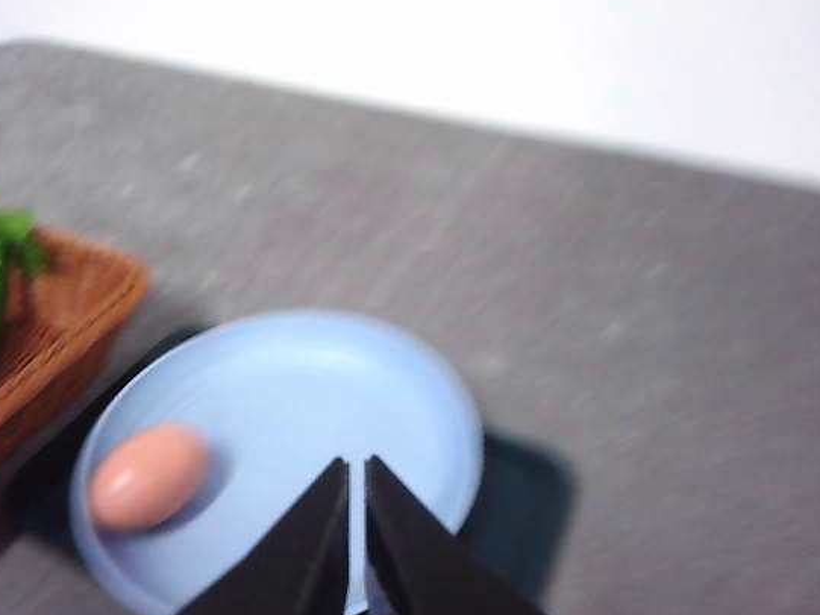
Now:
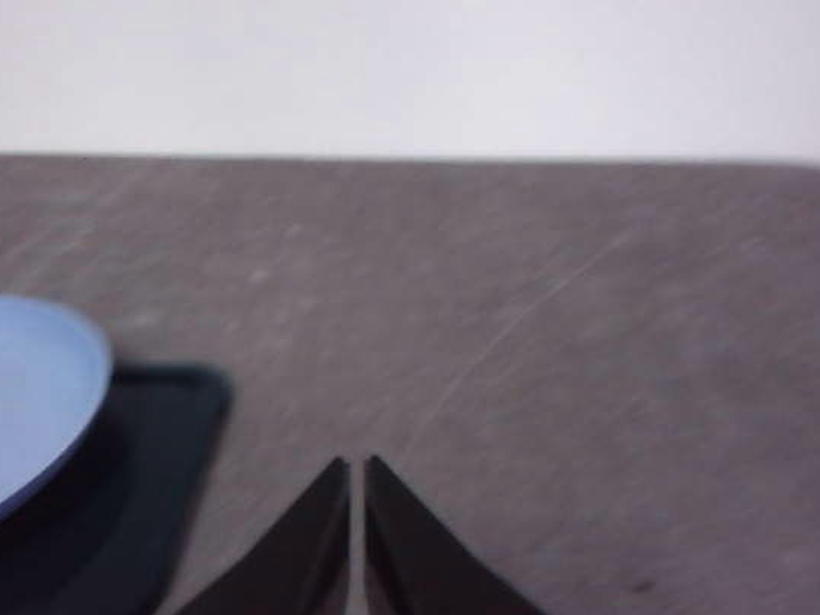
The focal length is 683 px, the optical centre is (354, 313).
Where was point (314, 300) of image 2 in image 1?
[674, 384]
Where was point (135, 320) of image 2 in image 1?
[486, 360]
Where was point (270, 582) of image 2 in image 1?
on the gripper
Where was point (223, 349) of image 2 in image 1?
[571, 426]
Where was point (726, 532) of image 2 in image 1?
out of view
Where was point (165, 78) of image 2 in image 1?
[548, 52]
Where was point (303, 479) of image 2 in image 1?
out of view
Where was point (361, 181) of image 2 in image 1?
[746, 209]
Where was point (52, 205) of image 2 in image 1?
[413, 183]
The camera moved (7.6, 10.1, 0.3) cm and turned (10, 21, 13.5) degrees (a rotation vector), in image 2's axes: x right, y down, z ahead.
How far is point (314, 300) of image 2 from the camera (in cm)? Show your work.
Same point in image 1: (674, 384)
Lens distortion: small
Corrected for the turn = (674, 384) rotated by (-10, -21, -13.5) degrees = (429, 451)
Disparity in y = 451 - 300 = 151 px
Pixels from centre = 451 - 313 = 138 px
Depth = (focal length · move down - pixels from centre · move ahead) / disparity = (683 · 10.1 - 138 · 0.3) / 151 = (6898.3 - 41.4) / 151 = 6856.9 / 151 = 45.4 cm
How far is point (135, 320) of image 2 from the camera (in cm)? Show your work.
Same point in image 1: (486, 360)
Lens distortion: small
Corrected for the turn = (486, 360) rotated by (-10, -21, -13.5) degrees = (257, 479)
Disparity in y = 479 - 320 = 159 px
Pixels from centre = 479 - 313 = 166 px
Depth = (focal length · move down - pixels from centre · move ahead) / disparity = (683 · 10.1 - 166 · 0.3) / 159 = (6898.3 - 49.8) / 159 = 6848.5 / 159 = 43.1 cm
